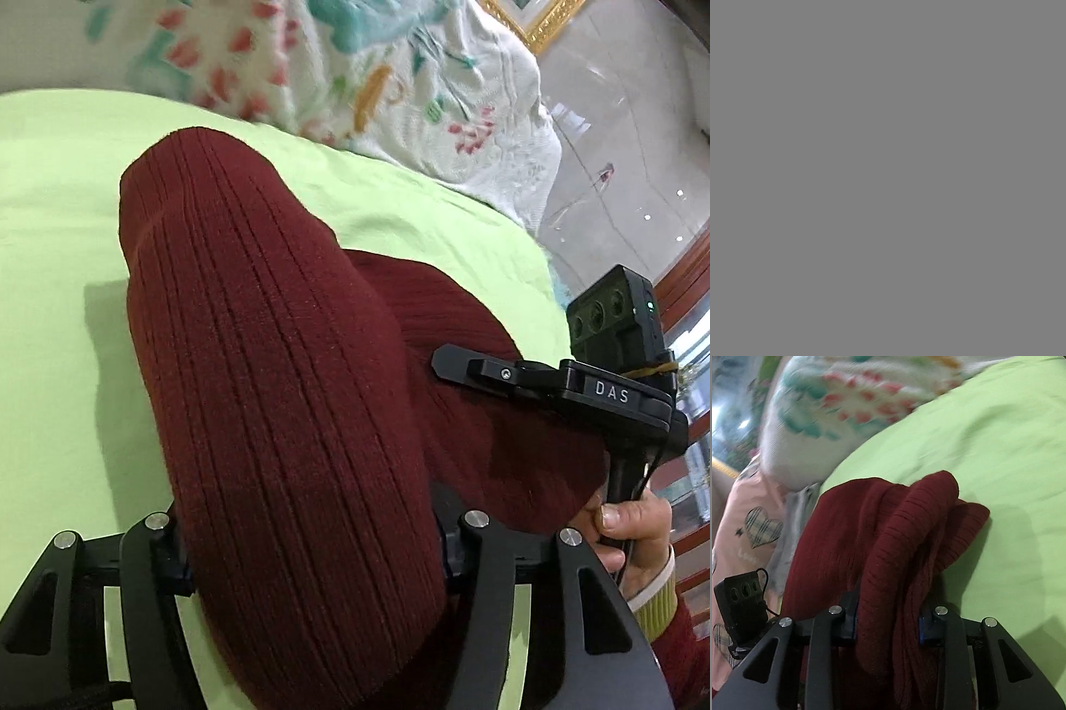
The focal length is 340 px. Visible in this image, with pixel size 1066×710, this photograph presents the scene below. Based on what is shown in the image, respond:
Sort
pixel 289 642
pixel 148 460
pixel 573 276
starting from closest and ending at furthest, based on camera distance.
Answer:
1. pixel 289 642
2. pixel 148 460
3. pixel 573 276

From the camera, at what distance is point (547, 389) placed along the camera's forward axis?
0.131 m

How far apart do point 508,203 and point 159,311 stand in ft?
2.751

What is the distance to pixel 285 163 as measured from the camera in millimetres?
332

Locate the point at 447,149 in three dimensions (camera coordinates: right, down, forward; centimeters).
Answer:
(17.7, -37.0, 51.5)

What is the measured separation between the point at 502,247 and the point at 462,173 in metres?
0.165

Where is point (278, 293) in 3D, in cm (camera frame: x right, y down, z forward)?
(-1.9, -1.6, 8.3)

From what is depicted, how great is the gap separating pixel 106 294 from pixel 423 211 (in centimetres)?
41.7

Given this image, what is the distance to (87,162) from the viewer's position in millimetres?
179

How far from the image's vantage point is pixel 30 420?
95mm

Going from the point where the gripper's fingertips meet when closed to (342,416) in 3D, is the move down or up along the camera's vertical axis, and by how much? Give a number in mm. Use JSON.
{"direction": "up", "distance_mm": 26}

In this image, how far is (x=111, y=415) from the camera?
12.2cm

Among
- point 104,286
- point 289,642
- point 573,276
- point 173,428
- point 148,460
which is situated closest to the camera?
point 289,642

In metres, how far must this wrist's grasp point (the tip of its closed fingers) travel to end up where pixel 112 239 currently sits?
0.192

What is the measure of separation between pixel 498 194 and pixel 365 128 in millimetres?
402

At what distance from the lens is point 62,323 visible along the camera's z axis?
128mm

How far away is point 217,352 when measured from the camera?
0.247 ft

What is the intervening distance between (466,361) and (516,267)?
0.535 metres

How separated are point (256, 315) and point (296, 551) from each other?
0.055 meters

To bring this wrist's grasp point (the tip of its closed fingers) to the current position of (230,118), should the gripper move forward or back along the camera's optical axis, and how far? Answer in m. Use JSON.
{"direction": "forward", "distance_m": 0.197}

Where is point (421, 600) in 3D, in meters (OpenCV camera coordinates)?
(0.016, 0.053, 0.059)

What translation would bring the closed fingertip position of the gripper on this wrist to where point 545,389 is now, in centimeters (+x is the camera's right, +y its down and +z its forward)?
(10.0, -2.5, 0.5)

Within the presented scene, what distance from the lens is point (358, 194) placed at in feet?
1.221

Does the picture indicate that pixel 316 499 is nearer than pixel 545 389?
Yes

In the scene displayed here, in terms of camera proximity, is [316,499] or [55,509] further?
[55,509]

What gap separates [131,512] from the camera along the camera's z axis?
10.5cm

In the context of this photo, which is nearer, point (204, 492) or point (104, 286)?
point (204, 492)
